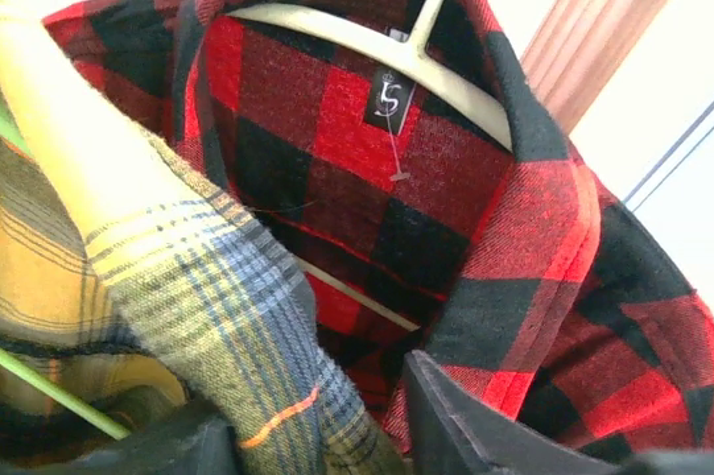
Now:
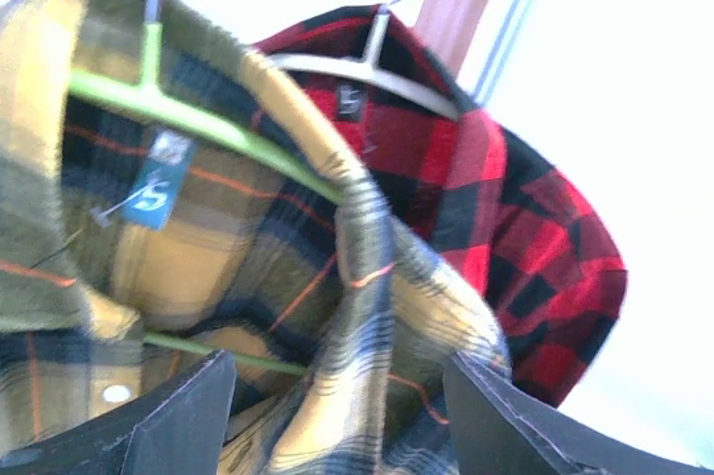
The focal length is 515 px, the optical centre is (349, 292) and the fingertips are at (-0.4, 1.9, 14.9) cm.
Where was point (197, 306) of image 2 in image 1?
[59, 326]
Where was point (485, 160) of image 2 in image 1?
[556, 247]
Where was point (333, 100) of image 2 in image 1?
[367, 92]
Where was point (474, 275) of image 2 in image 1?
[500, 407]
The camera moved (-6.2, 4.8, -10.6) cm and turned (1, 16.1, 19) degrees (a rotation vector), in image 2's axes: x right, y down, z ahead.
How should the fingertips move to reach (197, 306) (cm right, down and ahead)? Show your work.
Match in image 1: (59, 326)
Lens distortion: small
Without the rotation = (59, 326) rotated by (-1, -16.1, -19) degrees = (-135, 486)
Disparity in x = -135 - 197 = -332 px
Pixels from centre = -135 - 349 = -484 px
Depth = (focal length * move right - pixels from centre * move ahead) / disparity = (515 * (-6.2) - (-484) * (-10.6)) / (-332) = (-3193 - 5130.4) / (-332) = -8323.4 / (-332) = 25.1 cm
Right of the camera = (x - centre x) * depth / focal length = (197 - 349) * 25.1 / 515 = -7.4 cm
Down from the camera = (y - centre y) * depth / focal length = (306 - 292) * 25.1 / 515 = 0.7 cm
Offset = (right, down, depth) - fingertips = (-7.4, 0.7, 25.1) - (-0.4, 1.9, 14.9) = (-7.0, -1.2, 10.2) cm
Between the fingers? no
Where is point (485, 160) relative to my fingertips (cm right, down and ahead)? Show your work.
Match in image 1: (556, 247)
Lens distortion: small
Without the rotation = (556, 247) rotated by (-1, -16.1, -19) degrees = (381, 221)
Disparity in x = 381 - 485 = -104 px
Pixels from centre = 381 - 349 = 32 px
Depth = (focal length * move right - pixels from centre * move ahead) / disparity = (515 * (-6.2) - 32 * (-10.6)) / (-104) = (-3193 - (-339.2)) / (-104) = -2853.8 / (-104) = 27.4 cm
Right of the camera = (x - centre x) * depth / focal length = (485 - 349) * 27.4 / 515 = 7.2 cm
Down from the camera = (y - centre y) * depth / focal length = (160 - 292) * 27.4 / 515 = -7.0 cm
Offset = (right, down, depth) - fingertips = (7.2, -7.0, 27.4) - (-0.4, 1.9, 14.9) = (7.6, -8.9, 12.5) cm
Between the fingers? no
